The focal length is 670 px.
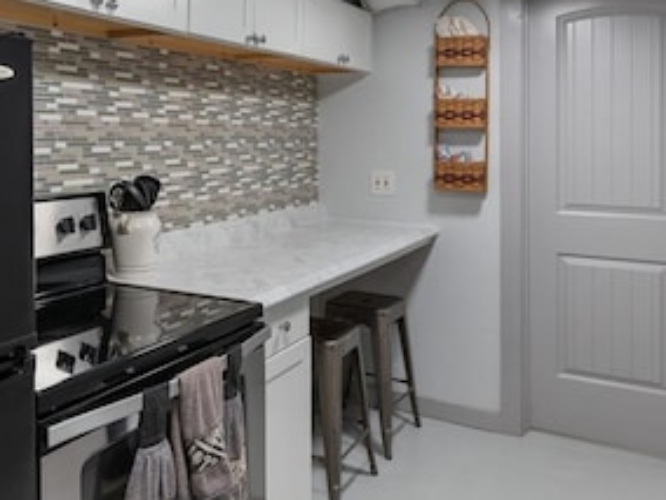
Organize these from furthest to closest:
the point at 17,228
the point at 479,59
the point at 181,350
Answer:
the point at 479,59
the point at 181,350
the point at 17,228

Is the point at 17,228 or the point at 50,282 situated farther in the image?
the point at 50,282

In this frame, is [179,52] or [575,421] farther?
[575,421]

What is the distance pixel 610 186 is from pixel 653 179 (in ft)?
0.52

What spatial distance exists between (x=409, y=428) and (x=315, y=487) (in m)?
0.75

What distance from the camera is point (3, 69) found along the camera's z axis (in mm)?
1052

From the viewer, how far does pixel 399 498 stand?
8.63 ft

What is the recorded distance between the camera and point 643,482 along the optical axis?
9.46ft

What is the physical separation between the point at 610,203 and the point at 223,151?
1683mm

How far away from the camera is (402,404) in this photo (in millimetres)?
3477

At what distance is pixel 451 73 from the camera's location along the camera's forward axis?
315 centimetres

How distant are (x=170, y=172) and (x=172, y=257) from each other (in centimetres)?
30

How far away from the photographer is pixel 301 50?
258 centimetres

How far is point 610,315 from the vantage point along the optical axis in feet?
10.3

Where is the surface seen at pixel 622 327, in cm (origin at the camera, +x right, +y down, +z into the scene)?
(123, 32, 311)

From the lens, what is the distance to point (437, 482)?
9.12ft

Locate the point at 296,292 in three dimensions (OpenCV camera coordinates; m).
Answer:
(-0.11, 0.12, 1.96)

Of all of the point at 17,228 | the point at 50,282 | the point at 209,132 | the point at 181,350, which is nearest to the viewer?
the point at 17,228

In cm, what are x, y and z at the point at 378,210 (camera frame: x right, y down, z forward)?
(21, -20, 338)

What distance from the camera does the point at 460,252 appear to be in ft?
10.7

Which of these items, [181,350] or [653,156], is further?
[653,156]

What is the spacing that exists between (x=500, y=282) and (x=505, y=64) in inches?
38.9

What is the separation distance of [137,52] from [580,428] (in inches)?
98.8
